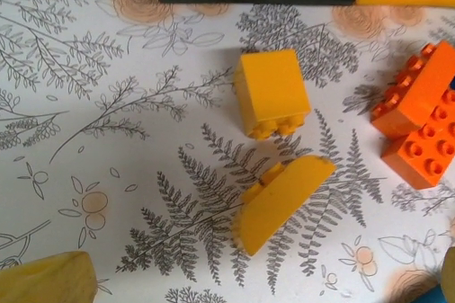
Question: After a 90-degree clockwise rotation of the image, is the yellow lego at (x=269, y=83) positioned below or above the red-orange lego at (x=405, y=110)?
Answer: Above.

Question: Which direction, as seen by the camera, would carry the yellow lego at (x=269, y=83) toward the red-orange lego at (x=405, y=110) rather than away from it: right or left?
Answer: Right.

